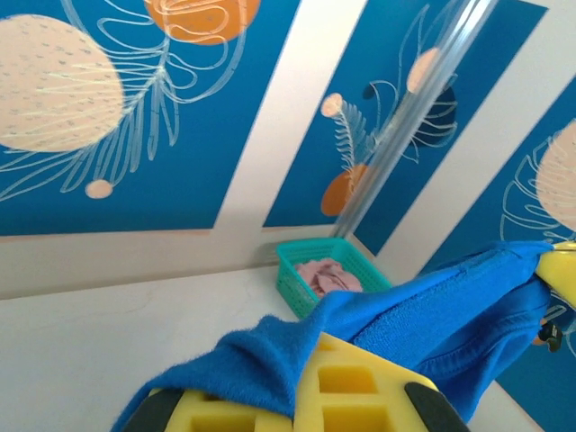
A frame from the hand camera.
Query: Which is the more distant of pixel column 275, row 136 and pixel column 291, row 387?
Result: pixel column 275, row 136
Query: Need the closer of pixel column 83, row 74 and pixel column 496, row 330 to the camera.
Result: pixel column 496, row 330
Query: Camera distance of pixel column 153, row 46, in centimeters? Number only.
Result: 46.0
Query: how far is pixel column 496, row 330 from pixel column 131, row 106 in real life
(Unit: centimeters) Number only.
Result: 49.8
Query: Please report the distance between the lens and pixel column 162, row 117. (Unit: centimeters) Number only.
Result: 52.6
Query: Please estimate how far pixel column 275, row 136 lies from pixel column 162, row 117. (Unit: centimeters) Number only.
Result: 21.7
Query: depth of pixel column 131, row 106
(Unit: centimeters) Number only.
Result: 49.3
